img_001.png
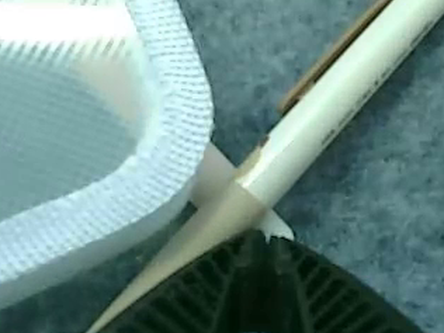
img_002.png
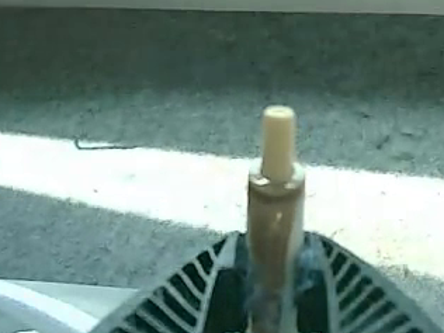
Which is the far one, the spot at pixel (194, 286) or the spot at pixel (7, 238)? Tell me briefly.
The spot at pixel (7, 238).
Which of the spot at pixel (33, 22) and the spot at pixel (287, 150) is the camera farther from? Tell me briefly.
Farther: the spot at pixel (33, 22)
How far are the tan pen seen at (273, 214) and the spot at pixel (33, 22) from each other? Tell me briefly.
About 59.2cm apart.
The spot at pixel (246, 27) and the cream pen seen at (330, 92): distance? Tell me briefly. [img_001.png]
~2.9cm
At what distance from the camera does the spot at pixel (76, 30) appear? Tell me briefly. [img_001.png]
Around 15.0cm.
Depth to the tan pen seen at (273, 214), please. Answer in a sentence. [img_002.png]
The tan pen seen at (273, 214) sits about 11.4cm away.
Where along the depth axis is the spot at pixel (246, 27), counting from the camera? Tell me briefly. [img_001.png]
Approximately 14.7cm.
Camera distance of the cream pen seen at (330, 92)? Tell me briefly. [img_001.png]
Roughly 13.0cm.
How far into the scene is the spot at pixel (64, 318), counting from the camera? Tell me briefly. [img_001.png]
About 14.4cm from the camera.
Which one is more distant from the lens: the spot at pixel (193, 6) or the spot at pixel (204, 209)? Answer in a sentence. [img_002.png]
The farther one is the spot at pixel (193, 6).
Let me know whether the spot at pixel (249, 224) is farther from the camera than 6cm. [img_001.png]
yes
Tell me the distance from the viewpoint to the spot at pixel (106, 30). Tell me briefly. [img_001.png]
Approximately 14.7cm.
